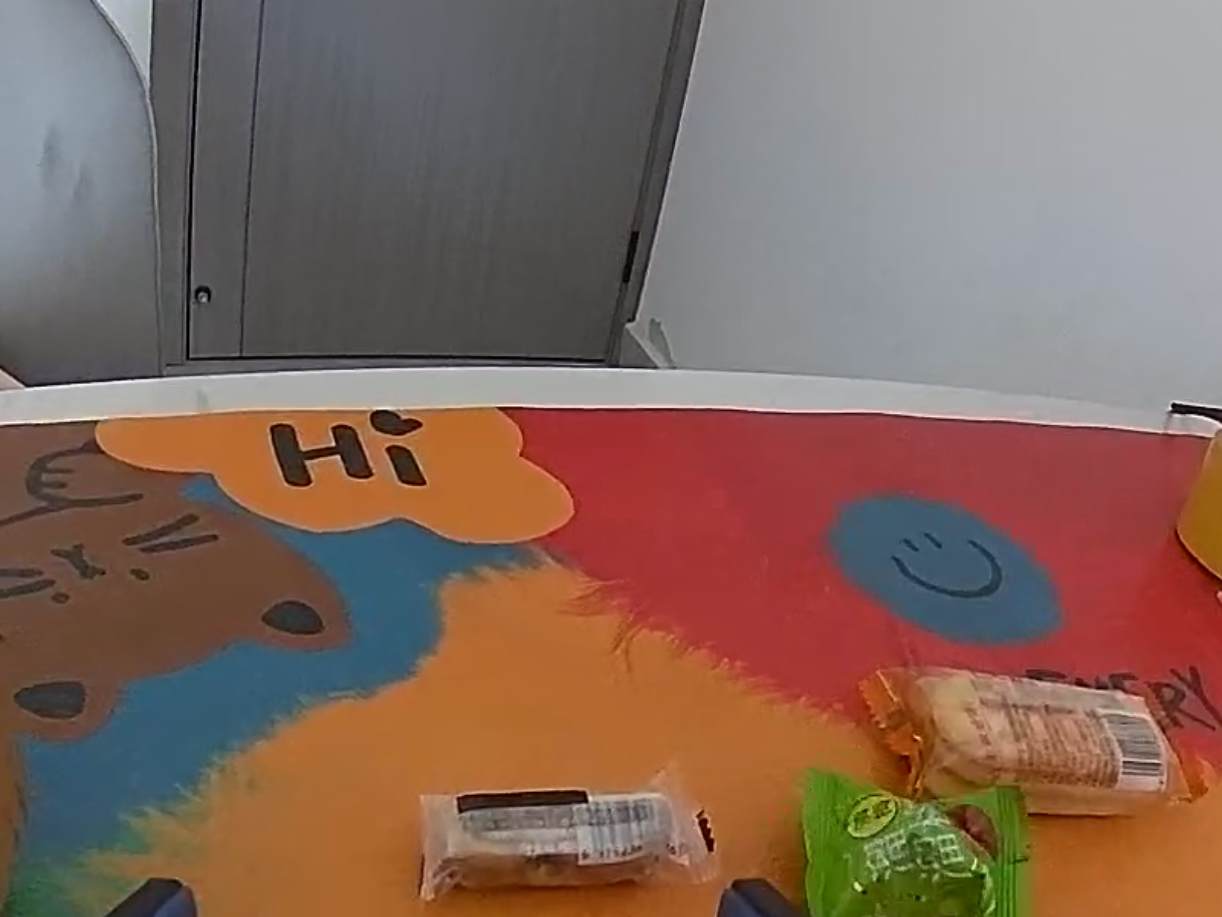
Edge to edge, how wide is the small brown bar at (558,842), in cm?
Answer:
Looks like 2.2 centimetres.
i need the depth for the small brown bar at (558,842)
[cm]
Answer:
Maybe 24.7 centimetres.
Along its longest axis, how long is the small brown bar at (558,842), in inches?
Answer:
Roughly 2.6 inches.
